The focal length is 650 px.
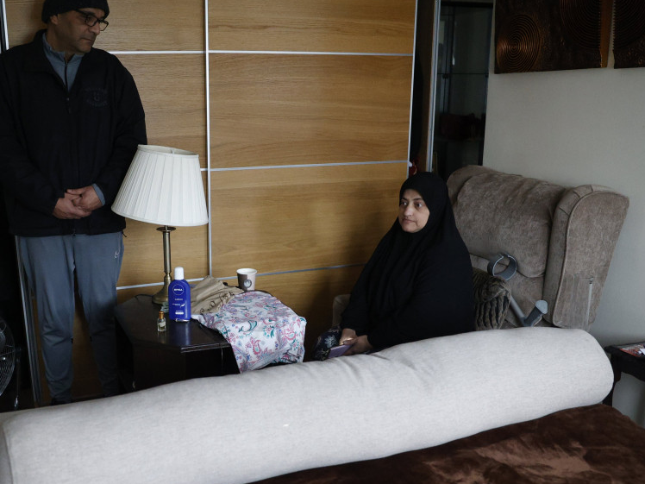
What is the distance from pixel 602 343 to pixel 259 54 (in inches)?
76.8

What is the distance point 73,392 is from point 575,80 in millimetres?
2613

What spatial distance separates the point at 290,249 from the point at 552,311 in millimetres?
1204

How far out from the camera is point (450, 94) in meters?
4.58

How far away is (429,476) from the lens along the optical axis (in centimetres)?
121

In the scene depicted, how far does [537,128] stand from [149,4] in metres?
1.86

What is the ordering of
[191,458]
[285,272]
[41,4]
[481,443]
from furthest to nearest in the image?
[285,272] → [41,4] → [481,443] → [191,458]

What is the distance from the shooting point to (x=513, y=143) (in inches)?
131

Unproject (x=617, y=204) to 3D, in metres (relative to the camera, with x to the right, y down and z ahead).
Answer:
(1.16, -0.15, 2.62)

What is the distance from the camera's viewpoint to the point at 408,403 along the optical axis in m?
1.27

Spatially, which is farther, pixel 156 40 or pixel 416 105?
pixel 416 105

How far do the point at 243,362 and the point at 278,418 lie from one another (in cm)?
115

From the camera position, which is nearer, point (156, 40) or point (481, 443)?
point (481, 443)

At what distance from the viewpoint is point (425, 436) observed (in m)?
1.28

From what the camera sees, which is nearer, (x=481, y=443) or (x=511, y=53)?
(x=481, y=443)

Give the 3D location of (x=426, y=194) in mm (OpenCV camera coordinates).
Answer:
(386, -176, 2441)

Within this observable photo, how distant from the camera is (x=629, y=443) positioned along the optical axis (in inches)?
53.2

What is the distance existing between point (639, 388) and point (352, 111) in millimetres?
1718

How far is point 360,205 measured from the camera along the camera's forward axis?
326cm

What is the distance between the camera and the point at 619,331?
278 centimetres

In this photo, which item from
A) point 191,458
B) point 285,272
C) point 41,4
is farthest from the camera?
point 285,272

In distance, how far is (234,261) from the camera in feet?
9.85

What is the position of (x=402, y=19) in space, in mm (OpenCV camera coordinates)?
(379, -1061, 3133)
